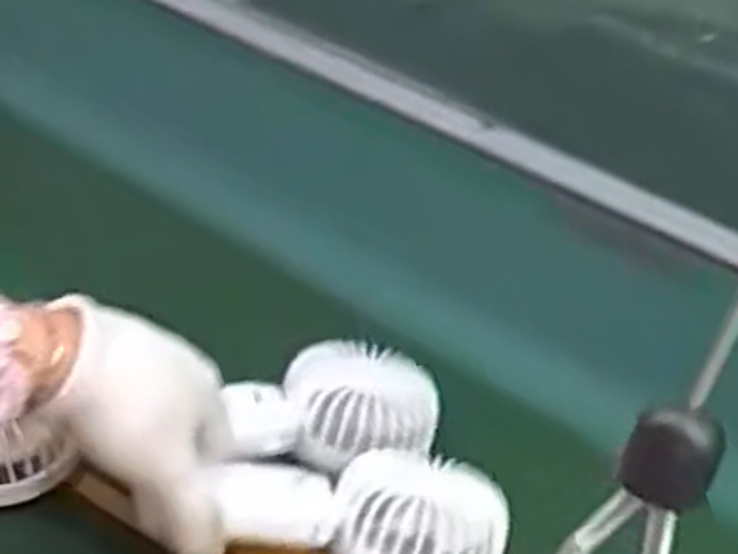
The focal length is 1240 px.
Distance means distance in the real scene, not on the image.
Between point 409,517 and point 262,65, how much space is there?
597 mm

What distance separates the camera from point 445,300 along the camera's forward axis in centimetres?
91.6

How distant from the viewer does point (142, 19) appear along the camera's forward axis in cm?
114.3

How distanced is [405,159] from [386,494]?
1.446ft

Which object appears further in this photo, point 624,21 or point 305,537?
point 624,21

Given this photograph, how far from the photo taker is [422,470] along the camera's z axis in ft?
2.046

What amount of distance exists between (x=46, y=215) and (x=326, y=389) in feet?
1.121

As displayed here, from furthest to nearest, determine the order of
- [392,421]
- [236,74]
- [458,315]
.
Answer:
[236,74] → [458,315] → [392,421]

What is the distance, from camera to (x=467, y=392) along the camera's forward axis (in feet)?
2.562

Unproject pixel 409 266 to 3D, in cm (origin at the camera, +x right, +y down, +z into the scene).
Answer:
(2.9, -0.7, 92.4)

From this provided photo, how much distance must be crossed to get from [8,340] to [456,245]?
1.630ft

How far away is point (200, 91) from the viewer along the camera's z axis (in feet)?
3.389

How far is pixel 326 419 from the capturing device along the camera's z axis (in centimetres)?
65.7

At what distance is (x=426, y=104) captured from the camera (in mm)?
1056

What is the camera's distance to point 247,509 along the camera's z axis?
0.578 meters

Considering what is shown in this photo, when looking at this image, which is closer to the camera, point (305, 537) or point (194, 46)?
point (305, 537)

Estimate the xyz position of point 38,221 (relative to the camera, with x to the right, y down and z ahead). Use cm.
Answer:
(-24.3, -4.1, 90.7)

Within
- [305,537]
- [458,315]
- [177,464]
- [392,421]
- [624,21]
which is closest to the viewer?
[177,464]

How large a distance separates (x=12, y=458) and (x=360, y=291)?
1.176ft

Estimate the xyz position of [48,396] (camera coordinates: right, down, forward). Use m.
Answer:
(-0.130, 0.048, 0.496)

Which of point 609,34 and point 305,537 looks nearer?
point 305,537

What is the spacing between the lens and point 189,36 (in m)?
1.114

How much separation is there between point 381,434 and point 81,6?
0.637 meters
